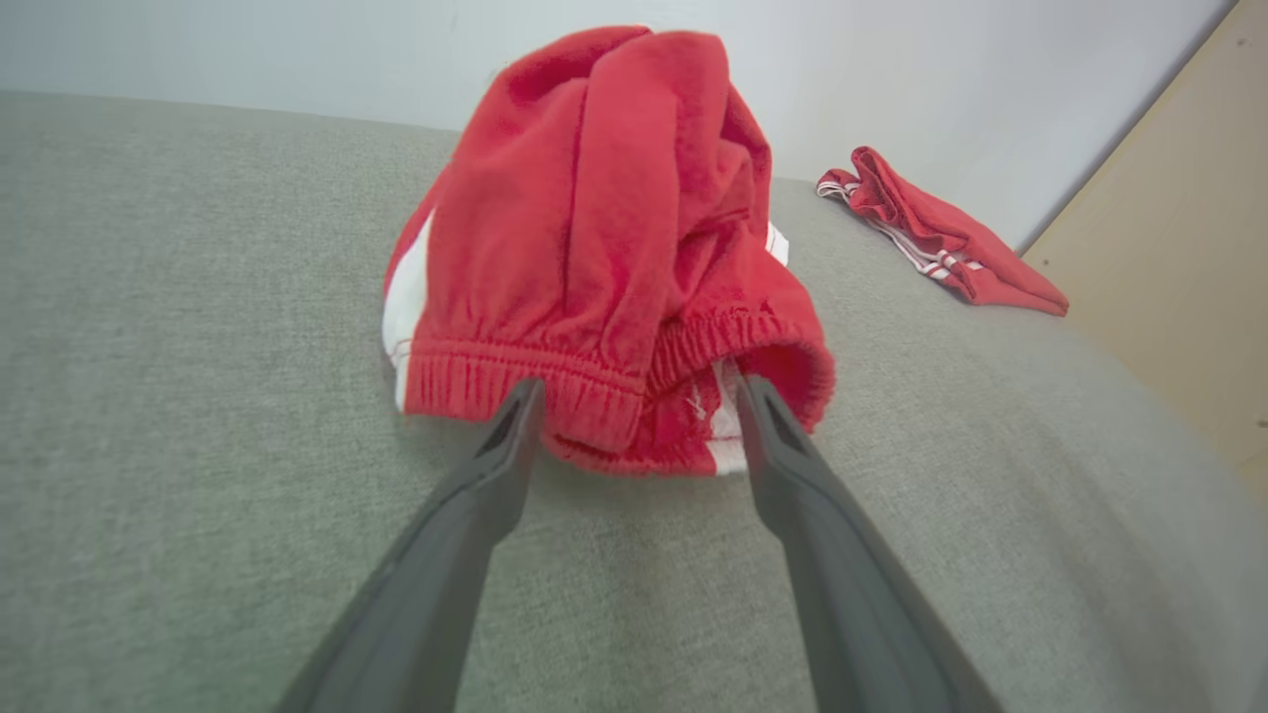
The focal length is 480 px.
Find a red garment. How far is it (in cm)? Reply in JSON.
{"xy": [605, 288], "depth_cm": 11.2}
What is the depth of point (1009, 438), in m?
0.237
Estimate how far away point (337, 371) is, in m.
0.135
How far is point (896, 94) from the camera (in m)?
0.649
